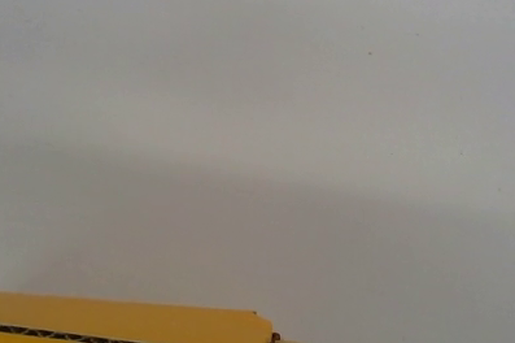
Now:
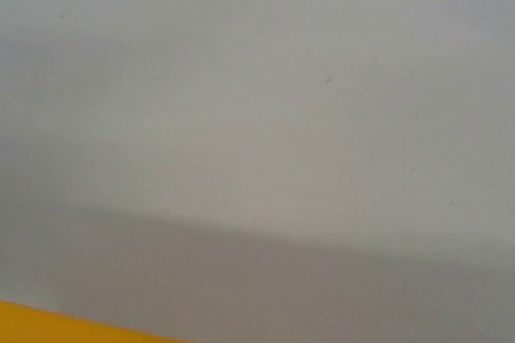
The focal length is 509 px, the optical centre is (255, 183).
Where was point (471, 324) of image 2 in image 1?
out of view
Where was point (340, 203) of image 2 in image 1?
[391, 186]
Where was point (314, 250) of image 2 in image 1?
[369, 232]
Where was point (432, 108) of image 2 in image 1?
[477, 97]
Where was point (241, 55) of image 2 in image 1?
[275, 20]
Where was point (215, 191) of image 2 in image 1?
[260, 166]
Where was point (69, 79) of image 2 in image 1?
[76, 27]
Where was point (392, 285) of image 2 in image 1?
[447, 270]
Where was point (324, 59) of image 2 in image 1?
[365, 34]
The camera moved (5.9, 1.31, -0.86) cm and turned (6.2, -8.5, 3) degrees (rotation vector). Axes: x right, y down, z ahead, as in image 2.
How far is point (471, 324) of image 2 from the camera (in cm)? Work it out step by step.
In image 1: out of view, so can't triangulate
Depth: about 18.5 cm
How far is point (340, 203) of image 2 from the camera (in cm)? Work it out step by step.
In image 1: (391, 186)
Lens distortion: small
Corrected for the turn = (391, 186) rotated by (-6.2, 8.5, -3) degrees = (478, 233)
Shift in x = 478 - 340 = 138 px
Pixels from centre = 478 - 255 = 223 px
Depth = (focal length * move right - pixels from centre * move ahead) / shift = (509 * 5.9 - 223 * (-0.86)) / 138 = (3003.1 - (-191.78)) / 138 = 3194.88 / 138 = 23.2 cm
